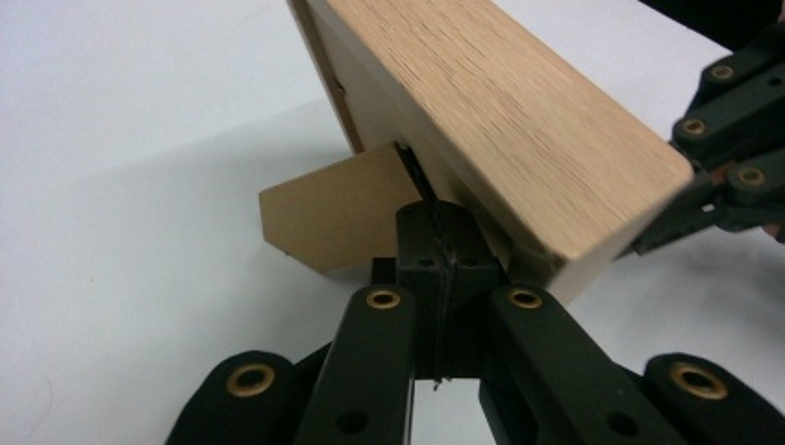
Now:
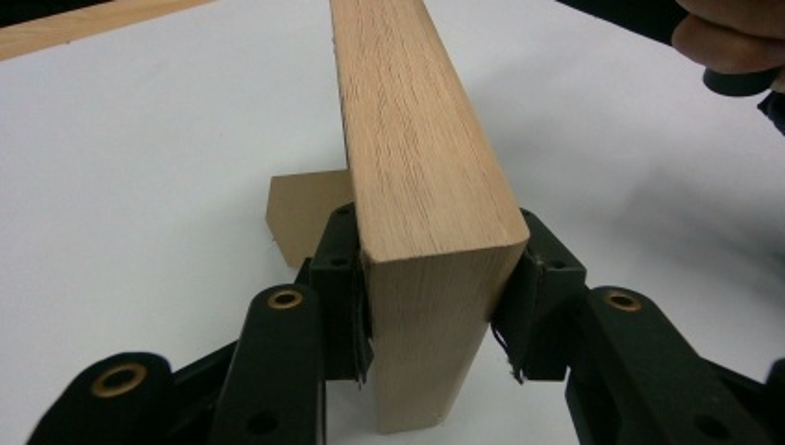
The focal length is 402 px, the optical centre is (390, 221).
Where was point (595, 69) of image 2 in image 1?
[686, 79]
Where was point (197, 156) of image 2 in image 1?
[303, 102]
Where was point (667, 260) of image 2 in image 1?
[765, 276]
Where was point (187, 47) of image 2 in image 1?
out of view
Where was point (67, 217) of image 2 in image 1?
[181, 142]
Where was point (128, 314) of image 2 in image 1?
[245, 244]
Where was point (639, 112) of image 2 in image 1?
hidden
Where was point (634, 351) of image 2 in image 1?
on the gripper
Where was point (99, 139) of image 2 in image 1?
[207, 71]
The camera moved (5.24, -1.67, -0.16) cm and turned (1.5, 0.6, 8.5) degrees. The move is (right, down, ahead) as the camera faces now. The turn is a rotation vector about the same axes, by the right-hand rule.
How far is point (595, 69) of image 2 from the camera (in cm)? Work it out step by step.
In image 1: (686, 79)
Lens distortion: small
With the camera's turn undone = (686, 79) rotated by (-1.5, -0.6, -8.5) degrees = (654, 51)
Disparity in x = 654 − 595 = 59 px
Pixels from centre = 654 − 390 = 264 px
Depth = (focal length × move right − pixels from centre × move ahead) ÷ disparity = (402 × 5.24 − 264 × (-0.16)) ÷ 59 = (2106.48 − (-42.24)) ÷ 59 = 2148.72 ÷ 59 = 36.4 cm
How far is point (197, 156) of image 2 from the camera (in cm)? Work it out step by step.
In image 1: (303, 102)
Lens distortion: small
With the camera's turn undone = (303, 102) rotated by (-1.5, -0.6, -8.5) degrees = (283, 127)
Disparity in x = 283 − 197 = 86 px
Pixels from centre = 283 − 390 = -107 px
Depth = (focal length × move right − pixels from centre × move ahead) ÷ disparity = (402 × 5.24 − (-107) × (-0.16)) ÷ 86 = (2106.48 − 17.12) ÷ 86 = 2089.36 ÷ 86 = 24.3 cm
